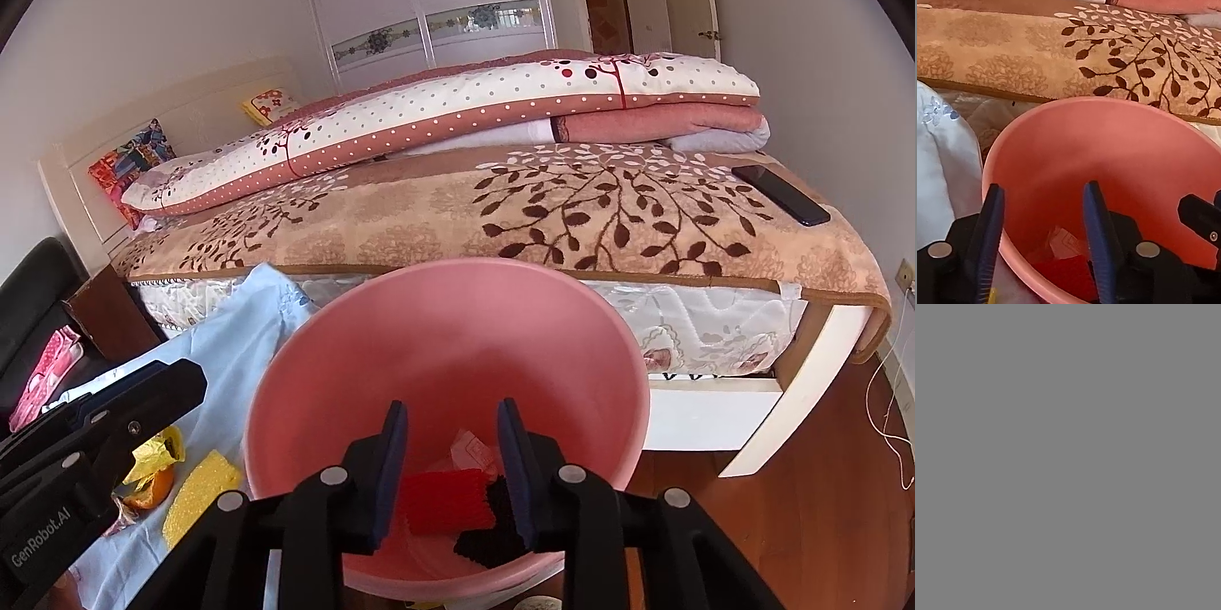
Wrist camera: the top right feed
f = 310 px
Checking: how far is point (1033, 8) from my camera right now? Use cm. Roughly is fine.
about 49 cm
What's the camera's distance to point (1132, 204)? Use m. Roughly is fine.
about 0.38 m
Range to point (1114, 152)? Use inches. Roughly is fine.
about 14 in
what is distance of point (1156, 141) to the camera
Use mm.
about 324 mm
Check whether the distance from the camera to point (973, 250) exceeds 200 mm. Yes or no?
no
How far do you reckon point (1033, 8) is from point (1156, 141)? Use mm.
about 325 mm
